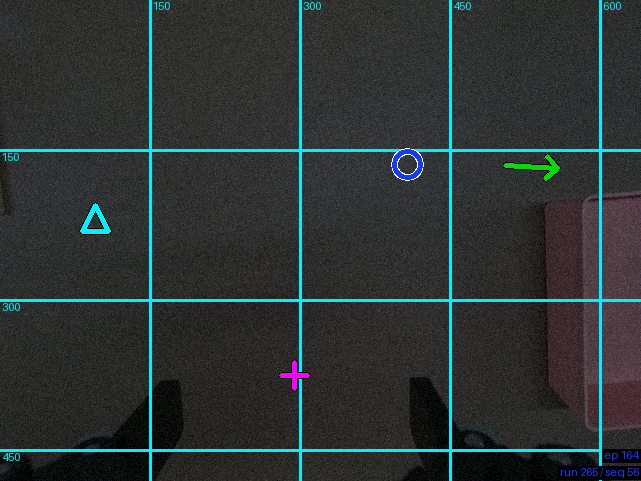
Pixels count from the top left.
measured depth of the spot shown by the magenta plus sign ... 61.1 cm
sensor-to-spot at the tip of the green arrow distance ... 57.8 cm
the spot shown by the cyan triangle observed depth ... 57.9 cm
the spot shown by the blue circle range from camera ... 57.5 cm
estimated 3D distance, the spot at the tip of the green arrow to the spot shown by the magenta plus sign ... 51.1 cm
